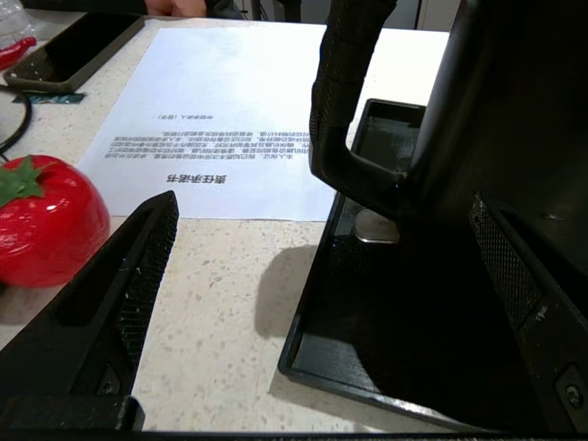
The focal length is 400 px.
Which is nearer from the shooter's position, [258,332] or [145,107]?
[258,332]

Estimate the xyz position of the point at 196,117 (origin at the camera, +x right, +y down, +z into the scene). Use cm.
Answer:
(-8.6, -9.2, 35.4)

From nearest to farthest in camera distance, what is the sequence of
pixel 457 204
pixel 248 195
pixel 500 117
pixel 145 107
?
pixel 500 117 < pixel 457 204 < pixel 248 195 < pixel 145 107

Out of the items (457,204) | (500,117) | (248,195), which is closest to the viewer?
(500,117)

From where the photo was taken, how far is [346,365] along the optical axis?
0.211m

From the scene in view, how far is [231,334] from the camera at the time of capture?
23.2cm

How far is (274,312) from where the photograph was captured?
0.781 feet

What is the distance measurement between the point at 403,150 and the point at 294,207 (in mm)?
103

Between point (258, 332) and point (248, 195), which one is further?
point (248, 195)

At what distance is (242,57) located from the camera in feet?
1.358

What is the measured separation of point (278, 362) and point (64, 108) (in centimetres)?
31.7

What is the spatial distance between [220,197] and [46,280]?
0.404 ft

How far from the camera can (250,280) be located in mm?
253

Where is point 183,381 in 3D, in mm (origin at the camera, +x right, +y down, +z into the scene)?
(-61, 89, 217)

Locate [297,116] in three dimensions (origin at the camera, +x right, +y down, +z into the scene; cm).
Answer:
(0.3, -9.2, 35.1)

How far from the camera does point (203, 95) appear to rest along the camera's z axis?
0.374 meters

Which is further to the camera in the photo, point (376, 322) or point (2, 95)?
point (2, 95)

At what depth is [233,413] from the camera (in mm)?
206

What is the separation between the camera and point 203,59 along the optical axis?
16.32 inches

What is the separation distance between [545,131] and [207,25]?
41.3 centimetres

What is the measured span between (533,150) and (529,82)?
0.093 ft

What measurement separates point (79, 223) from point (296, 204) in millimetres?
139

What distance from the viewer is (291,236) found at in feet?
0.884
